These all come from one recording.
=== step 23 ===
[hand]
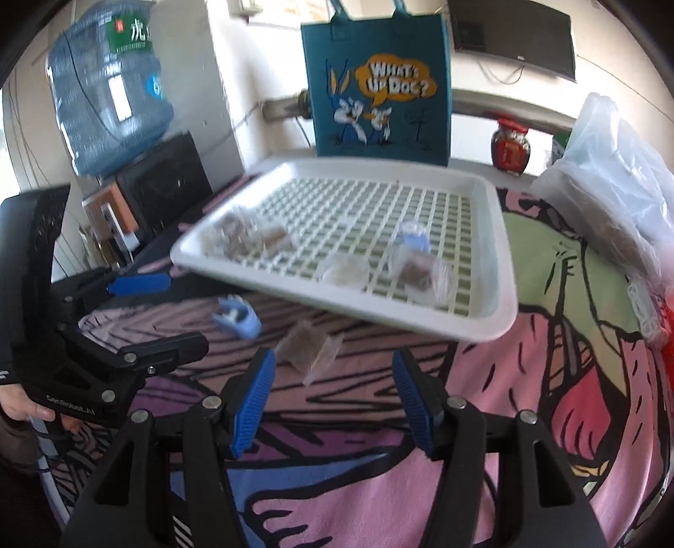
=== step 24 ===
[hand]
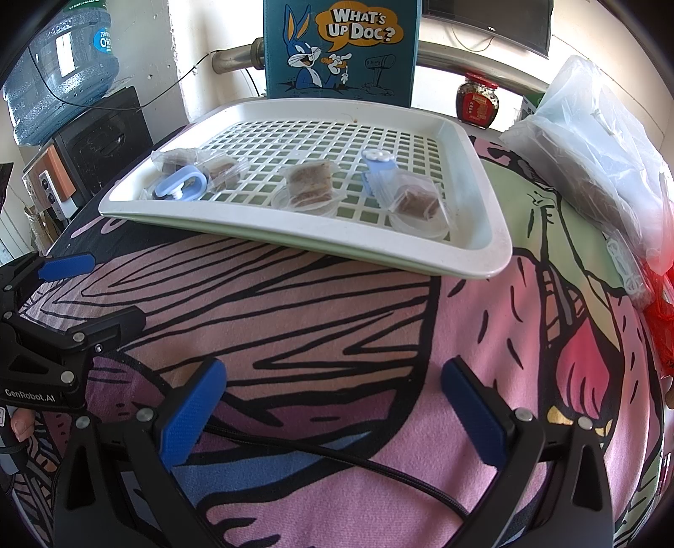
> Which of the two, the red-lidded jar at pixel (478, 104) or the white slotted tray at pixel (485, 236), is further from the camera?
The red-lidded jar
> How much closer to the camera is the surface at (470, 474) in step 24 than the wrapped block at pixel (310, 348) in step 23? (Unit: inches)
3.1 inches
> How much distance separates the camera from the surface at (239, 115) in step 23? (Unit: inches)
17.7 inches
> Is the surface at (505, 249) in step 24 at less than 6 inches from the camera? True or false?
True
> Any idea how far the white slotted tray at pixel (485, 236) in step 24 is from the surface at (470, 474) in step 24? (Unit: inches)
4.7 inches
